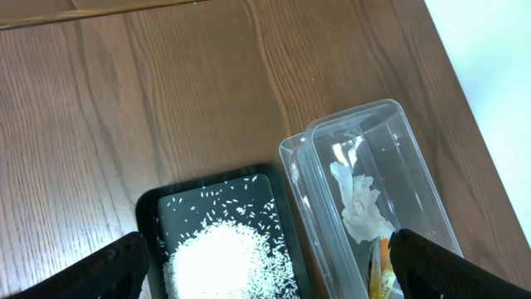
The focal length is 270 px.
What's the distance from the claw tips to the black tray at x=152, y=208?
Answer:
Approximately 31.2 centimeters
